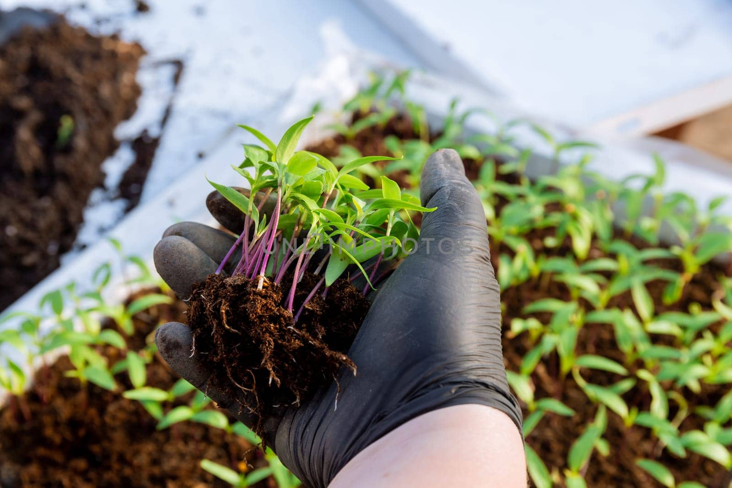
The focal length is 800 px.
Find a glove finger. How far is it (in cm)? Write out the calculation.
Pixel: (452, 213)
Edge pixels: (435, 152), (467, 266)
Span in pixels = √((467 - 435)² + (266 - 152)²) = 118 px
Actual span ≈ 5.5 cm
Distance from the camera = focal length × actual span / span in pixels = 800 × 5.5 / 118 = 37.3 cm
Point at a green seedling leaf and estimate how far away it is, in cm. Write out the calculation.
Pixel: (397, 205)
Edge pixels: (369, 203), (436, 208)
Span in pixels = √((436 - 369)² + (208 - 203)²) = 67 px
Actual span ≈ 2.9 cm
Distance from the camera = focal length × actual span / span in pixels = 800 × 2.9 / 67 = 34.6 cm
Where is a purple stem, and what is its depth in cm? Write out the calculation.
Pixel: (271, 233)
Edge pixels: (262, 275), (280, 191)
Span in pixels = √((280 - 262)² + (275 - 191)²) = 86 px
Actual span ≈ 3.8 cm
Distance from the camera = focal length × actual span / span in pixels = 800 × 3.8 / 86 = 35.3 cm
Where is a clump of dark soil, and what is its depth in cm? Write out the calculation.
Pixel: (273, 338)
Edge pixels: (194, 338), (353, 338)
Span in pixels = 353 - 194 = 159 px
Actual span ≈ 6.8 cm
Distance from the camera = focal length × actual span / span in pixels = 800 × 6.8 / 159 = 34.2 cm
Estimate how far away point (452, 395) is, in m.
0.329
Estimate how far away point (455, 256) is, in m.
0.361
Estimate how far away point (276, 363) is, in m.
0.336
